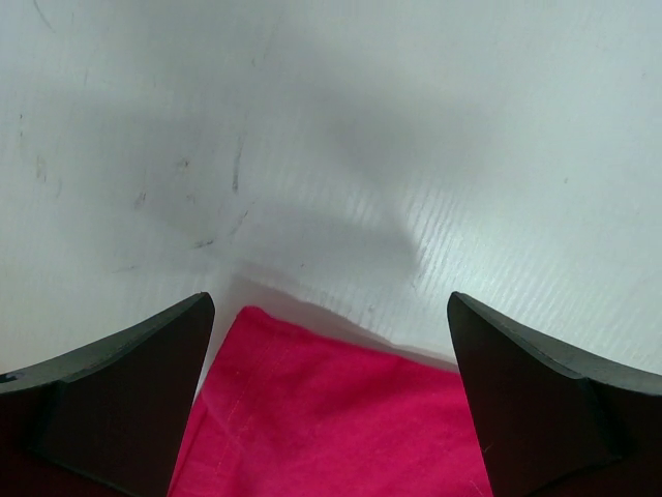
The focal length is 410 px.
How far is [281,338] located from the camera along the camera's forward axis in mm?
175

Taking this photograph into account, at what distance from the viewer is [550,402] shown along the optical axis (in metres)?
0.079

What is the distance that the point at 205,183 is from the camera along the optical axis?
15.6 centimetres

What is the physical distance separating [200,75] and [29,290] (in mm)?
111

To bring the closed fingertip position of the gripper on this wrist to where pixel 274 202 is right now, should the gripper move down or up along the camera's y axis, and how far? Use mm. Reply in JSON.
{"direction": "up", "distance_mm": 38}

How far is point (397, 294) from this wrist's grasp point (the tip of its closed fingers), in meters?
0.040

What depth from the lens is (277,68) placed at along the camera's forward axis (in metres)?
0.146

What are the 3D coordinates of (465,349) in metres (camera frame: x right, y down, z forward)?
(0.043, 0.030, 0.131)

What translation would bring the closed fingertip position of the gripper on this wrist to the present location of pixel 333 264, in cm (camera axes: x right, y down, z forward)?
(0.2, -1.3, 2.0)

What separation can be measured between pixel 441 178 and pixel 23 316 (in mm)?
181

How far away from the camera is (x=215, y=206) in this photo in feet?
0.521

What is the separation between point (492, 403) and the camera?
10.8 cm

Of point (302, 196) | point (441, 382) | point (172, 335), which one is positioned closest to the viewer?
point (172, 335)

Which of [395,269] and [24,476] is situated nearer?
[24,476]

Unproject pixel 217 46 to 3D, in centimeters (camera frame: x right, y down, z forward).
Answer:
(-4.1, -7.4, 14.2)

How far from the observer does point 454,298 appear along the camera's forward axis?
14.5 centimetres

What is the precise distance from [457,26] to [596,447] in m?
0.140

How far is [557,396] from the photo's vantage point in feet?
0.253

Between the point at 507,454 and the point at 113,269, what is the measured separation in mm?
153

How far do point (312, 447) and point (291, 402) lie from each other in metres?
0.029

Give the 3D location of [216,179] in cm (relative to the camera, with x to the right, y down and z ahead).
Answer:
(-4.5, -2.9, 15.6)

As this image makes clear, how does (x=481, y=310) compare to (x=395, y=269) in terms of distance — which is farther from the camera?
(x=395, y=269)

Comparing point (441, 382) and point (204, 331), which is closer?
point (204, 331)

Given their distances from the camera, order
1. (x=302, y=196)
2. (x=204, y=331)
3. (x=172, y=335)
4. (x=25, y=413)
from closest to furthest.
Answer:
(x=25, y=413), (x=172, y=335), (x=204, y=331), (x=302, y=196)

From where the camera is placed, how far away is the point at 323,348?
0.178 metres

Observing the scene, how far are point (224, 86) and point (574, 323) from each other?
18.3 centimetres

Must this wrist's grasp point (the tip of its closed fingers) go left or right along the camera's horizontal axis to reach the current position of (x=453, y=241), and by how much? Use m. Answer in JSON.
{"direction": "right", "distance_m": 0.052}
